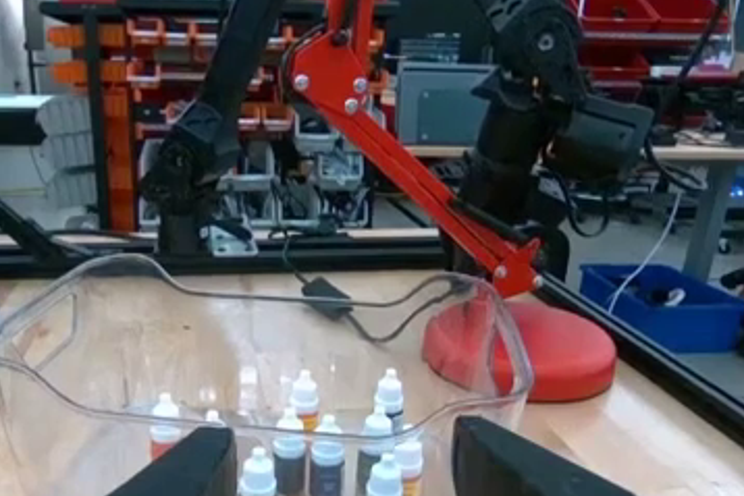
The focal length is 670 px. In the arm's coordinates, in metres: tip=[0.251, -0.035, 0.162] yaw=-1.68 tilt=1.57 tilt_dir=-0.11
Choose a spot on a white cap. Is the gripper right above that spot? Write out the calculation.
White cap: pixel (258, 486)
Going straight down, the gripper lands: below the picture
Offset right in the picture ≈ -0.019 m
Offset up in the picture ≈ 0.161 m
Picture right, in the arm's axes = (cos(yaw), sin(yaw)) = (cos(-1.68), sin(-1.68)) = (-0.109, -0.994)
Picture up, in the arm's axes = (-sin(yaw), cos(yaw)) = (0.994, -0.109)
Move = offset right × picture right + offset up × picture up = -0.019 × (-0.109, -0.994) + 0.161 × (0.994, -0.109) = (0.162, 0.001) m
Goal = tip + move = (0.251, -0.035) + (0.162, 0.001) = (0.413, -0.034) m
Length of the move = √(0.162² + 0.001²) = 0.162 m
Lined up (within 0.02 m)? 0.162 ≥ 0.02, so no
